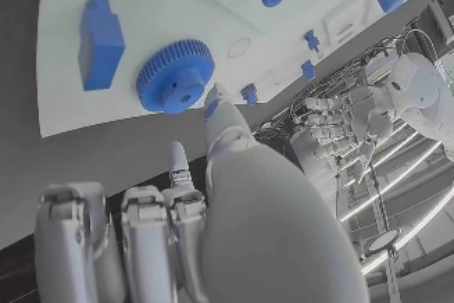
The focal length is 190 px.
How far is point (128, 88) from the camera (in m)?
0.116
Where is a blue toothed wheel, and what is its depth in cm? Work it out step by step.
Position in the image: (172, 79)
Opposite edges: (145, 107), (205, 46)
Size in pixels = √((205 − 145)² + (107 − 46)²) = 86 px
Actual size ≈ 5.5 cm
Depth = focal length × actual size / size in pixels = 190 × 5.5 / 86 = 12.2 cm
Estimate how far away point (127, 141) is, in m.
0.201
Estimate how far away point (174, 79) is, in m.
0.116
